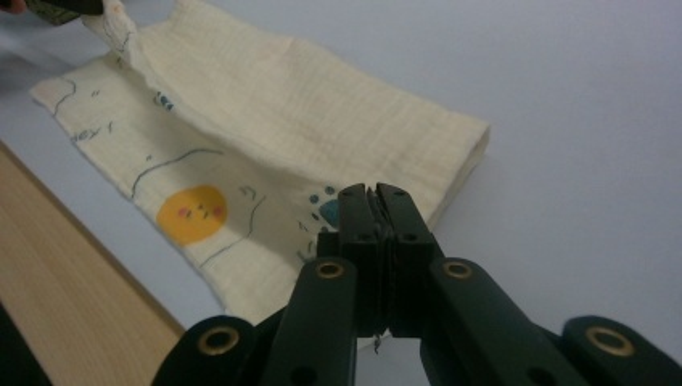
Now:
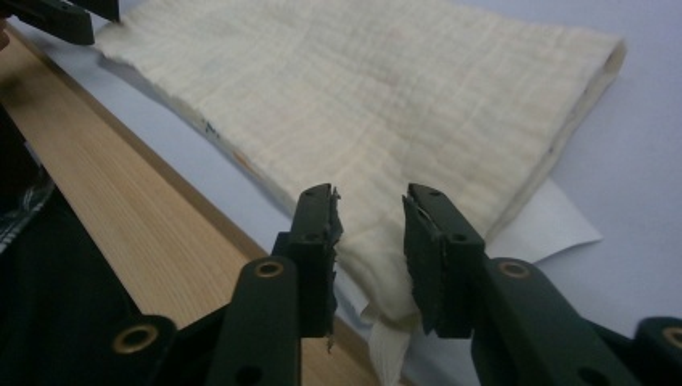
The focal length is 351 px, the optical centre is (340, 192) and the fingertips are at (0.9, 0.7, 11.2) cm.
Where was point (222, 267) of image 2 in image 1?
[140, 332]
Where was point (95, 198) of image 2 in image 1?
[9, 260]
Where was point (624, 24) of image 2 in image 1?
[490, 118]
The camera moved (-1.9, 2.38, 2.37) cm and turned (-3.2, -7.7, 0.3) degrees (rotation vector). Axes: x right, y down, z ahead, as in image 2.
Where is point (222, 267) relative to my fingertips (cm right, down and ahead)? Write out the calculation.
Match in image 1: (140, 332)
Lens distortion: small
Without the rotation = (140, 332) rotated by (3.2, 7.7, -0.3) degrees = (202, 303)
Shift in y = 303 - 267 = 36 px
Pixels from centre = 303 - 192 = 111 px
Depth = (focal length * move down - pixels from centre * move ahead) / shift = (351 * 2.38 - 111 * 2.37) / 36 = (835.38 - 263.07) / 36 = 572.31 / 36 = 15.9 cm
Right of the camera = (x - centre x) * depth / focal length = (222 - 340) * 15.9 / 351 = -5.3 cm
Down from the camera = (y - centre y) * depth / focal length = (267 - 192) * 15.9 / 351 = 3.4 cm
From the fingertips = (right, down, depth) - fingertips = (-5.3, 3.4, 15.9) - (0.9, 0.7, 11.2) = (-6.2, 2.7, 4.7) cm
Is that point where the fingertips would close? no
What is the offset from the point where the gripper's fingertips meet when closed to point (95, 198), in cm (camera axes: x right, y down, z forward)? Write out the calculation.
Match in image 1: (9, 260)
Lens distortion: small
Without the rotation = (9, 260) rotated by (3.2, 7.7, -0.3) degrees = (91, 235)
Shift in y = 235 - 198 = 37 px
Pixels from centre = 235 - 192 = 43 px
Depth = (focal length * move down - pixels from centre * move ahead) / shift = (351 * 2.38 - 43 * 2.37) / 37 = (835.38 - 101.91) / 37 = 733.47 / 37 = 19.8 cm
Right of the camera ~ -14.0 cm
Down from the camera ~ 0.3 cm
From the fingertips = (right, down, depth) - fingertips = (-14.0, 0.3, 19.8) - (0.9, 0.7, 11.2) = (-14.9, -0.4, 8.6) cm
Is that point where the fingertips would close? no
